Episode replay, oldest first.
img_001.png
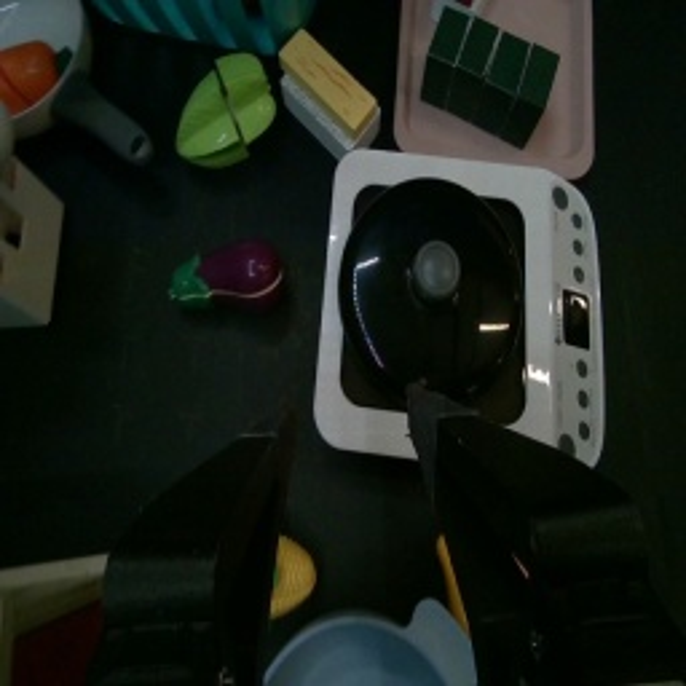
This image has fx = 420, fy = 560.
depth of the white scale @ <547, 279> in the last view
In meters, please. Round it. 0.25
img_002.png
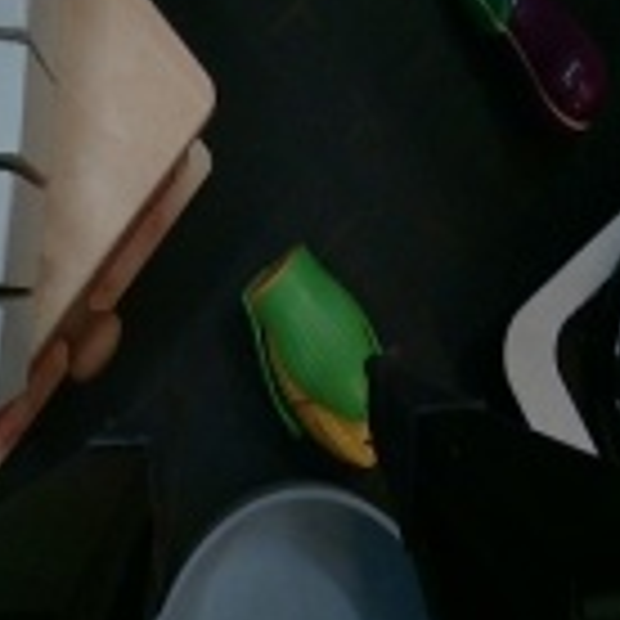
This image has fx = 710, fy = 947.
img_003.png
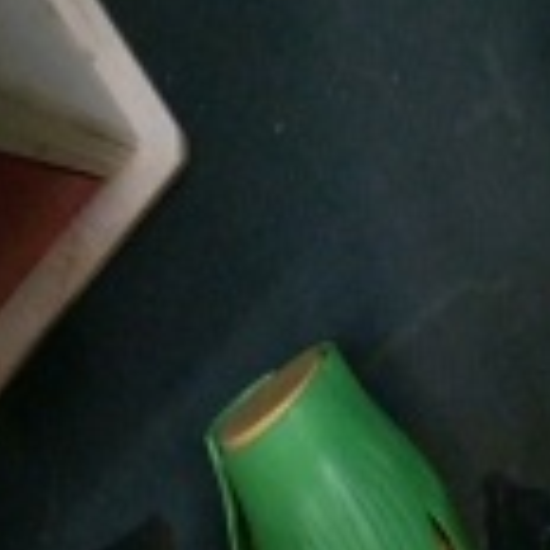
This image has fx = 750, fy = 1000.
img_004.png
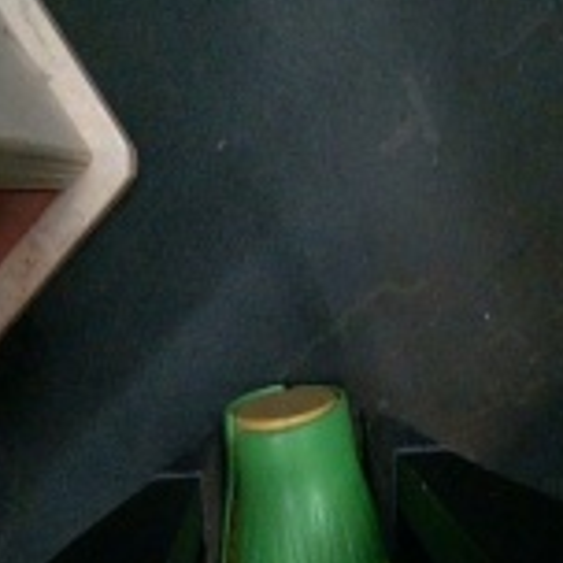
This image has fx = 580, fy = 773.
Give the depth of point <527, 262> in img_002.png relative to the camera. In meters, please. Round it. 0.33
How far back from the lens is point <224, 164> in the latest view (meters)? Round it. 0.15
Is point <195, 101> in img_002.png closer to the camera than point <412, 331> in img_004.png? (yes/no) No.
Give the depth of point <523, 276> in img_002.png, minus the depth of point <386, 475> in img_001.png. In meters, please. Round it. 0.06
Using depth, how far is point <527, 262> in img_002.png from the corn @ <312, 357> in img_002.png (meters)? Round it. 0.12
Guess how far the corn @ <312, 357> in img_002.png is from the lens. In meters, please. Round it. 0.28
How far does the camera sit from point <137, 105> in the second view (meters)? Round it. 0.20
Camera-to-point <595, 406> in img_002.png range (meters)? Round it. 0.30
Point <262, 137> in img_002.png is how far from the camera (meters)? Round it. 0.32
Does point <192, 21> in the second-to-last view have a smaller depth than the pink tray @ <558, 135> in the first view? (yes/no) Yes.
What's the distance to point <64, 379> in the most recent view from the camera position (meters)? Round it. 0.16
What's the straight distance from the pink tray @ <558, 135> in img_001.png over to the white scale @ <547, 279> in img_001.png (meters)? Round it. 0.11
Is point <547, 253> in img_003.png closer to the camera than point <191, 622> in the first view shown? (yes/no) No.
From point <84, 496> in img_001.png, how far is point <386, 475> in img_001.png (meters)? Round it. 0.20
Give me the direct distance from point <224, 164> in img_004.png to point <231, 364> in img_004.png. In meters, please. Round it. 0.04
